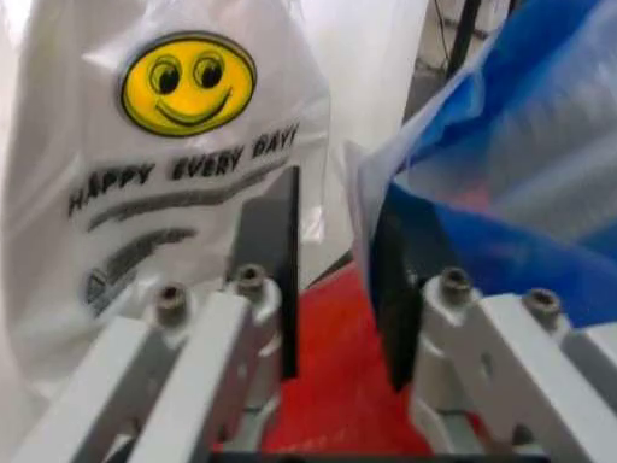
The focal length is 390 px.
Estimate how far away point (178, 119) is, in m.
0.323
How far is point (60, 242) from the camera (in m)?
0.289
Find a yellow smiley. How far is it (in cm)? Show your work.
Pixel: (192, 83)
Edge pixels: (123, 85), (254, 85)
Size in pixels = 254 - 123 = 131 px
Actual size ≈ 10.7 cm
Depth = focal length * actual size / size in pixels = 390 * 10.7 / 131 = 31.9 cm
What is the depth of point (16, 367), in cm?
28.2
